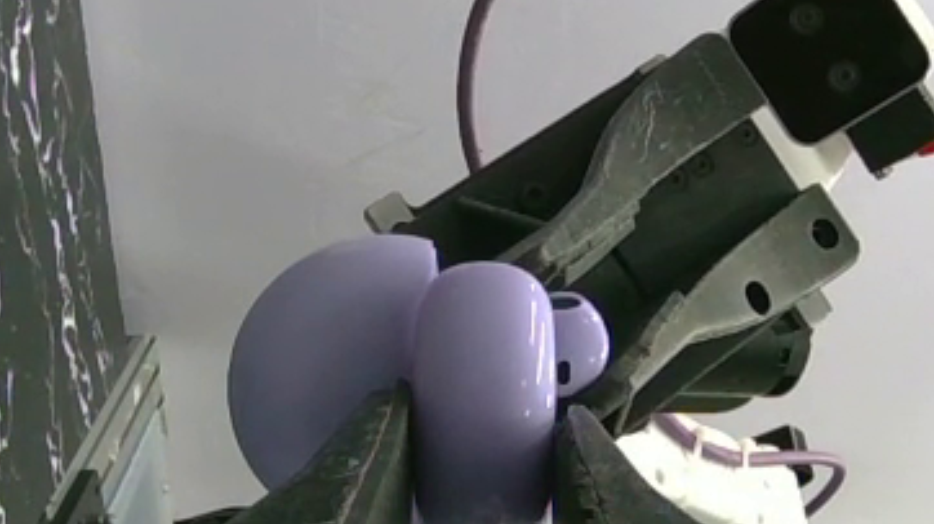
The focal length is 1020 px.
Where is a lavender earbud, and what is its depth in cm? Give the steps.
Position in the image: (581, 339)
Edge pixels: (577, 295), (585, 388)
Apparent size = √((585 - 577)² + (388 - 295)²) = 93 px
True size ≈ 1.5 cm
Distance from the camera = focal length · true size / apparent size = 1020 · 1.5 / 93 = 16.5 cm
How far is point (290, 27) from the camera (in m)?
0.738
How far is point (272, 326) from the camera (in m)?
0.156
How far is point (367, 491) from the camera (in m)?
0.104
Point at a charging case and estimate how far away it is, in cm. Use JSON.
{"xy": [334, 362], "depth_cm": 15.3}
